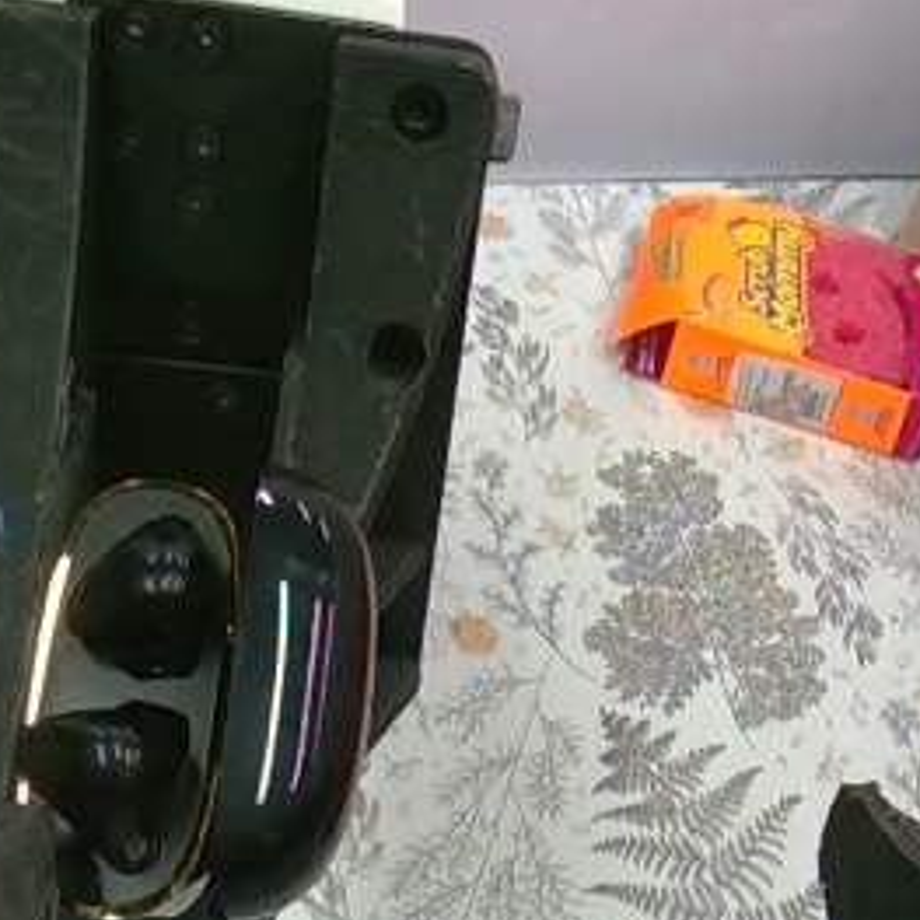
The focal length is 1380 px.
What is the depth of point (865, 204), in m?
0.78
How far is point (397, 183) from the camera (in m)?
0.19
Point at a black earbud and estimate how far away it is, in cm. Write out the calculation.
Location: (152, 603)
Edges: (101, 659), (207, 553)
Size in pixels = sqrt((207 - 101)^2 + (659 - 553)^2) = 150 px
Real size: about 1.8 cm
Distance from the camera = focal length * real size / size in pixels = 1380 * 1.8 / 150 = 16.6 cm
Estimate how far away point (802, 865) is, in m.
0.55
